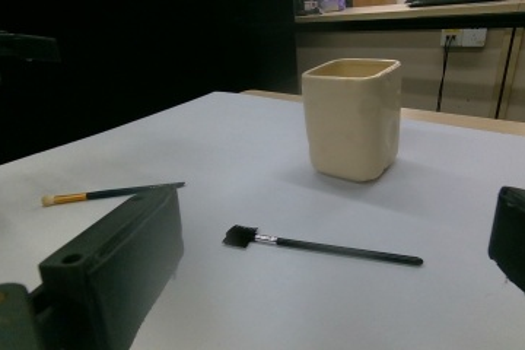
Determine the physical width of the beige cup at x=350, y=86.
Approx. 95 mm
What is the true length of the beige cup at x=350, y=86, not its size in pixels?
Approx. 135 mm
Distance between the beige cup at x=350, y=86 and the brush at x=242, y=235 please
Approx. 160 mm
